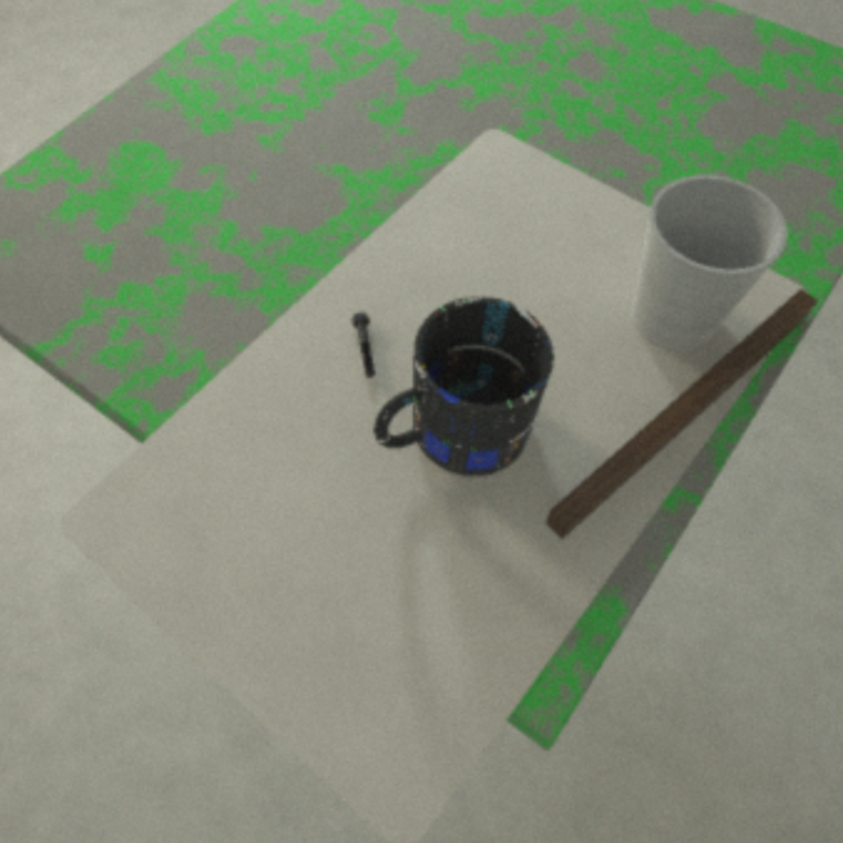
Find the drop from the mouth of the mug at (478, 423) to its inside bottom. 0.091 m
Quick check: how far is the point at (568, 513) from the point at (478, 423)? 0.089 m
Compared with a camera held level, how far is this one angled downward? 60°
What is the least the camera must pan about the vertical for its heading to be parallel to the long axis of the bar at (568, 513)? 43°
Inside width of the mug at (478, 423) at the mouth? 0.079 m
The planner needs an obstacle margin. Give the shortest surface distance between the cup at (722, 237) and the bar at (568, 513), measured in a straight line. 0.018 m
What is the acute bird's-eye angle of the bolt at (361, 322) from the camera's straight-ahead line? 14°
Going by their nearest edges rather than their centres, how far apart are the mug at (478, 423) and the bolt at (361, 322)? 0.037 m
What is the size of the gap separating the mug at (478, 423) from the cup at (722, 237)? 0.099 m
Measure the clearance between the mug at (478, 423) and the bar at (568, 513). 0.045 m
